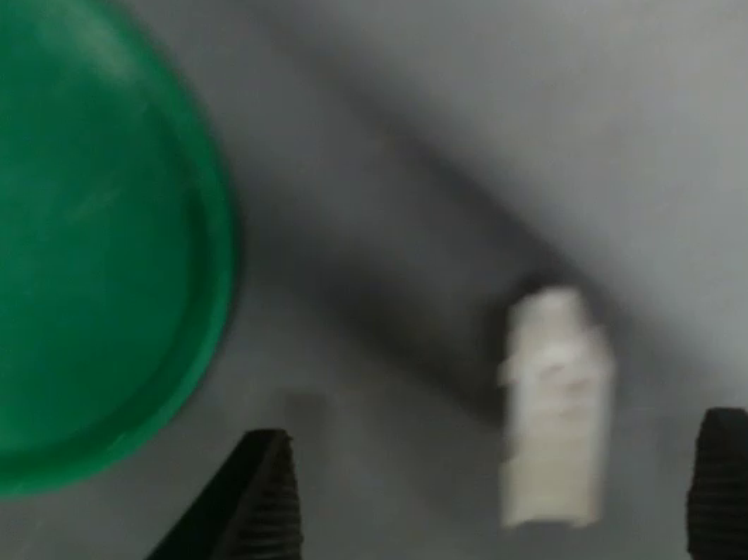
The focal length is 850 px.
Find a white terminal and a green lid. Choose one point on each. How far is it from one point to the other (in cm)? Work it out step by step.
White terminal: pixel (555, 406), depth ≈ 11.7 cm
Green lid: pixel (88, 237), depth ≈ 13.0 cm
Gap in the image plane ≈ 7.2 cm
Depth gap = 13.0 − 11.7 = 1.3 cm
Straight-line distance = √(gap in the image plane² + depth gap²) = √(7.2² + 1.3²) = 7.3 cm
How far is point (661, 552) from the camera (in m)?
0.153
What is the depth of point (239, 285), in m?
0.135
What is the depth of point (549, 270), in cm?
13.4
